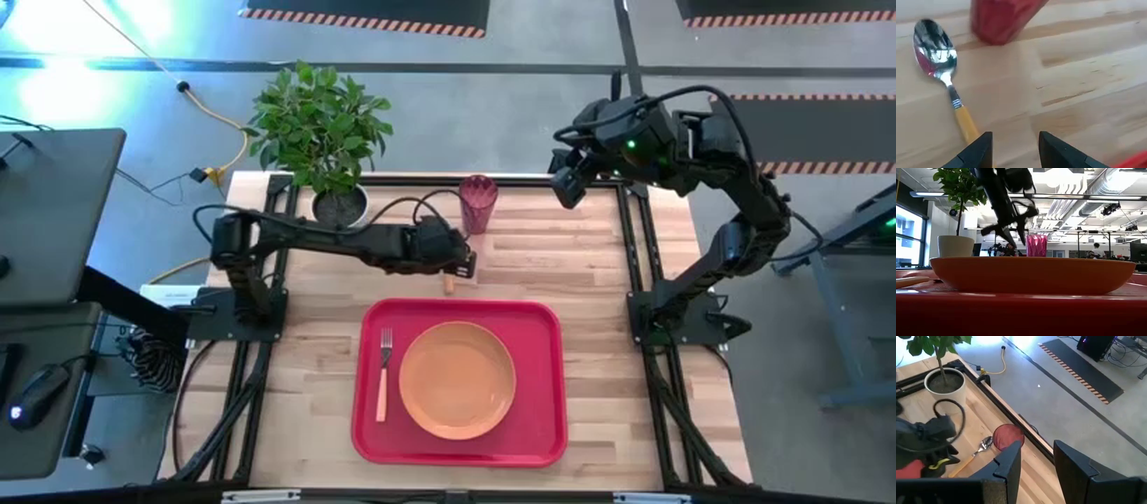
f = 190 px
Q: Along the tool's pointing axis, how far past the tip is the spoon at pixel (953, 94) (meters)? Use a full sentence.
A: In the gripper's forward direction, the gap from the tips to the spoon at pixel (953, 94) measures 0.103 m.
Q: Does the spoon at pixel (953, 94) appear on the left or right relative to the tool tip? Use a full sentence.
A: To grasp the spoon at pixel (953, 94), the jaws have to slide left.
